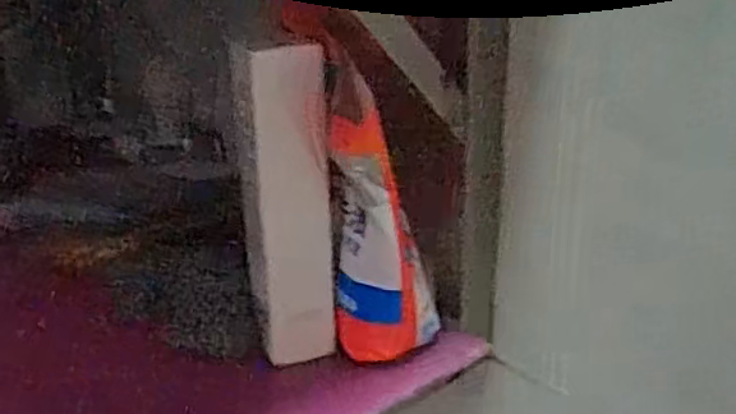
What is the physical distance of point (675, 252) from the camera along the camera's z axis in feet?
1.459

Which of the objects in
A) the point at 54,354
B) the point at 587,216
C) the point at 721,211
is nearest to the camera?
the point at 721,211

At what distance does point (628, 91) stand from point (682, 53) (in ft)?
0.113

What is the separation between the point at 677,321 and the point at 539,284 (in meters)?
0.092

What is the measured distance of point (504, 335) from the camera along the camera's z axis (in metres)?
0.547

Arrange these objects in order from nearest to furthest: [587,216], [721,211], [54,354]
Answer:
[721,211], [587,216], [54,354]

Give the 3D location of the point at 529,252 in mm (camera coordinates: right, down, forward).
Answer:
(106, 30, 515)

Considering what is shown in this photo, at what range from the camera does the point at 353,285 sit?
0.470m

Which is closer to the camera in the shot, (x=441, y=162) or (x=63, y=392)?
(x=441, y=162)

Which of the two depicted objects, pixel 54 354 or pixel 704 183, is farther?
pixel 54 354

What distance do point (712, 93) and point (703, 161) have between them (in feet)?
0.120

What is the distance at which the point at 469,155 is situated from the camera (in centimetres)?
48.7

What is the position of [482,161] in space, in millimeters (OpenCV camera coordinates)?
(73, -29, 497)

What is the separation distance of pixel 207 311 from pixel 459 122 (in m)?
0.352

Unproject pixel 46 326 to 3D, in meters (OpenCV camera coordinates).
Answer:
(-0.278, 0.103, 0.678)

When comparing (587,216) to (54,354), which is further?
(54,354)

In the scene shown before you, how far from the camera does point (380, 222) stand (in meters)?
0.431

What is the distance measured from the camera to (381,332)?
1.557 feet

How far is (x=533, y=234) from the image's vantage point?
1.668 feet

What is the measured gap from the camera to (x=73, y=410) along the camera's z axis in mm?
691

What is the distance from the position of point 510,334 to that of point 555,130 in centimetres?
15.3

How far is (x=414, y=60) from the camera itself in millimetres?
440

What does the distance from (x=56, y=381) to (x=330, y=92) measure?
1.378ft
